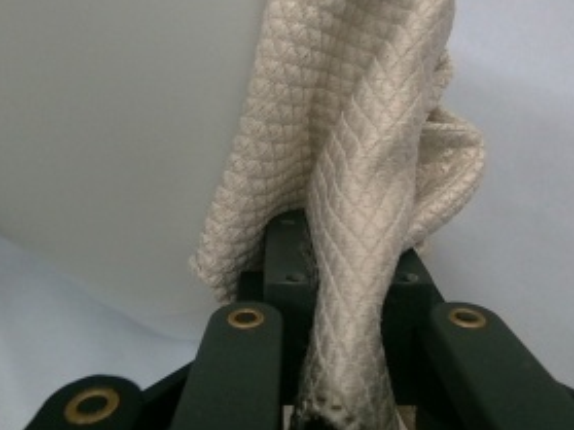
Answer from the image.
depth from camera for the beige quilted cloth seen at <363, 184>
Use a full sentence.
The beige quilted cloth seen at <363, 184> has a depth from the camera of 82 mm.
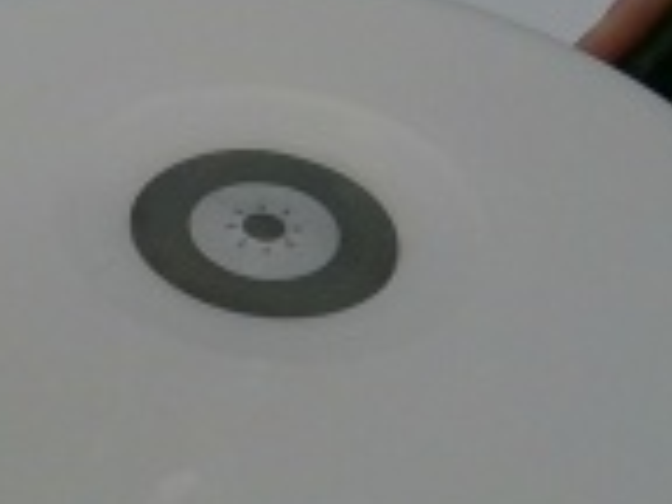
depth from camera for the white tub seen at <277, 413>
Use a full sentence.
The white tub seen at <277, 413> has a depth from the camera of 58 mm.
